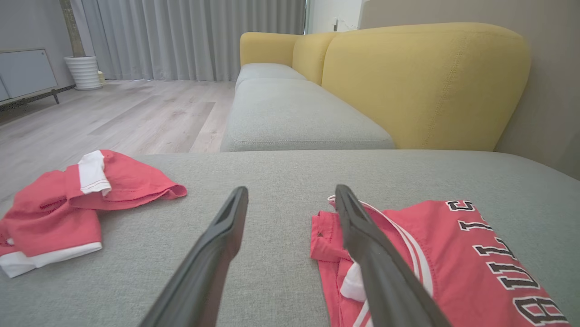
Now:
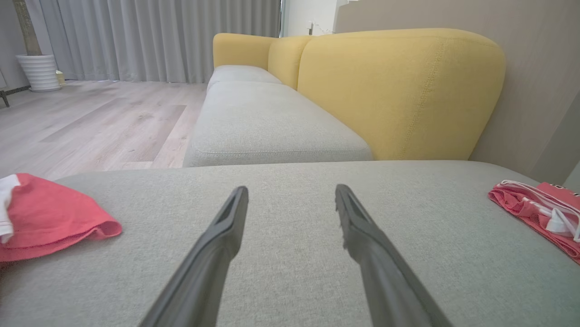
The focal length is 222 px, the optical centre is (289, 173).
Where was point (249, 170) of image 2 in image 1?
[281, 153]
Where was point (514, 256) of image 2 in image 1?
[520, 228]
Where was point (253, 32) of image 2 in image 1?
[278, 29]
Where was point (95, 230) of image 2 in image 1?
[168, 191]
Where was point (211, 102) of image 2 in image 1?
[242, 97]
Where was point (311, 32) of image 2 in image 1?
[335, 28]
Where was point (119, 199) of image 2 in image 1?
[179, 172]
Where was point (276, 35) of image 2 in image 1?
[301, 32]
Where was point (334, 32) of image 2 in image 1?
[359, 27]
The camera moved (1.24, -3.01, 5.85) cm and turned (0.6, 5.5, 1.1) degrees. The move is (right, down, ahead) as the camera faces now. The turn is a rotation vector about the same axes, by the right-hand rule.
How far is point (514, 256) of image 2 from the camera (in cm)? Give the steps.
Match in image 1: (520, 228)
Lens distortion: too large to triangulate
Depth ≈ 26.4 cm
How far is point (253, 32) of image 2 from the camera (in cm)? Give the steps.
Match in image 1: (278, 29)
Lens distortion: small
Corrected for the turn = (278, 29) rotated by (-0.6, -5.5, -1.1) degrees = (254, 31)
Parallax in x = 254 - 253 = 1 px, too small to triangulate
Depth ≈ 321.9 cm
